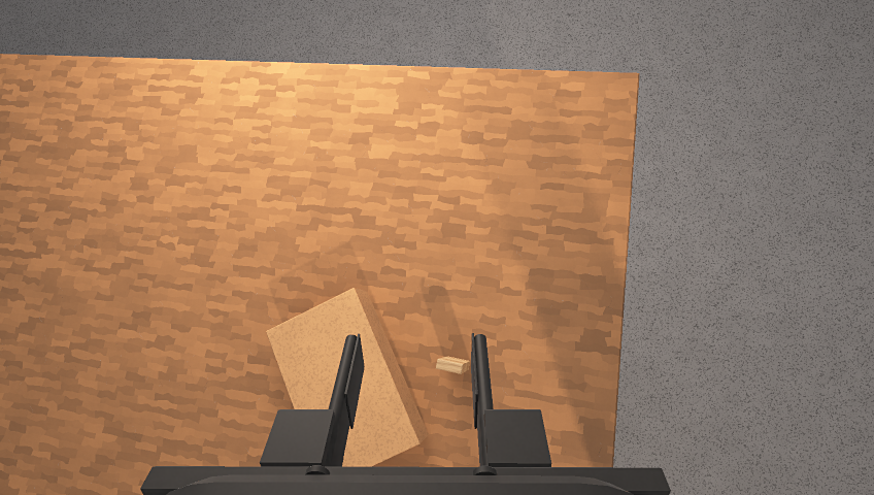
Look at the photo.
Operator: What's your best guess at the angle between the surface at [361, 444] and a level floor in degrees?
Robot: 0
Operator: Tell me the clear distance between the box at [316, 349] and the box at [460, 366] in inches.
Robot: 2.0
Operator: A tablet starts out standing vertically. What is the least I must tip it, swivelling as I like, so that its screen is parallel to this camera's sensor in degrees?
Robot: 76
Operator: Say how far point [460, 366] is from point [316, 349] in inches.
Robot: 6.5
